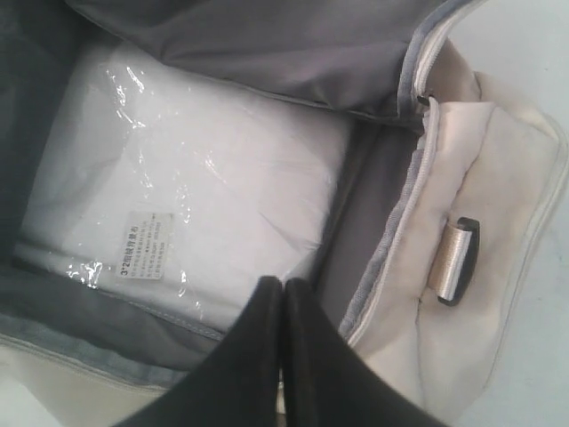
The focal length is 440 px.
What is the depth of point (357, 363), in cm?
7.8
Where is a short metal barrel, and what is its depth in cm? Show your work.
Position in the image: (453, 260)
Opposite edges: (441, 302), (469, 219)
Size in pixels = sqrt((469 - 441)**2 + (302 - 219)**2) = 88 px
True size ~ 4.7 cm
Distance = focal length * true size / size in pixels = 440 * 4.7 / 88 = 23.5 cm
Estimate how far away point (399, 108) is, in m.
0.274
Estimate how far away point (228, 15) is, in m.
0.320
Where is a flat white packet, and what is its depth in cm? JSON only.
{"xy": [196, 187], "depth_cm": 32.4}
